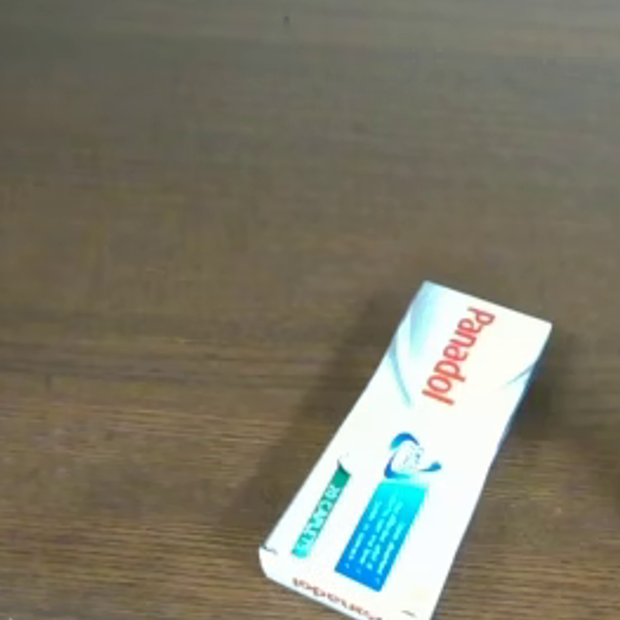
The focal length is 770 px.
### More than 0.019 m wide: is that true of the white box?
Yes

